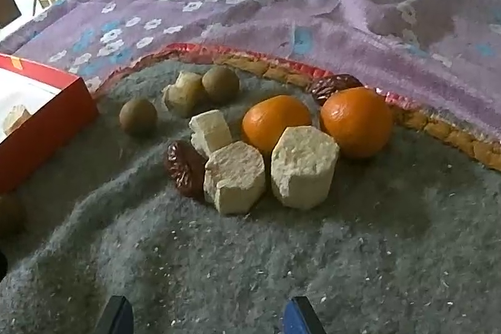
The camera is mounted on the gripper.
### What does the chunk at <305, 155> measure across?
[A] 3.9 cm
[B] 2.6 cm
B

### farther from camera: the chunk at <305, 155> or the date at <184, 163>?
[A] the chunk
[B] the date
B

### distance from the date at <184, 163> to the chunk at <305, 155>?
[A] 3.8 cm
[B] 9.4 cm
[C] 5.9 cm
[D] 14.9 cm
C

